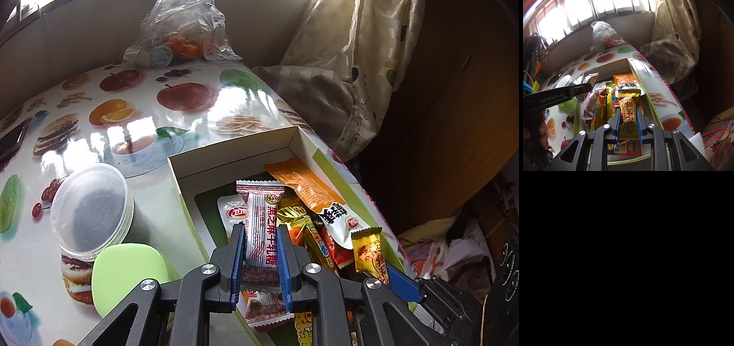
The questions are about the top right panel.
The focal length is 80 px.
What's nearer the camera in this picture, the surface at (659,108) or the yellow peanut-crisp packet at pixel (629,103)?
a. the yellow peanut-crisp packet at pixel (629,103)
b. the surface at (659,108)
a

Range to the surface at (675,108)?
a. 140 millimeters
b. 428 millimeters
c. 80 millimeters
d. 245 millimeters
a

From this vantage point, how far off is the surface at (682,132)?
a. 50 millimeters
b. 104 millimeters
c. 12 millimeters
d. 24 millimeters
b

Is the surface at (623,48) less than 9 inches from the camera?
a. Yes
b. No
b

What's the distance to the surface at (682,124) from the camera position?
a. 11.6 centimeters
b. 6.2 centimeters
a

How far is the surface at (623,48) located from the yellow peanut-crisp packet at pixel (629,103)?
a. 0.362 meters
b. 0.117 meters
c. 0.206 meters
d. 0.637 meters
a

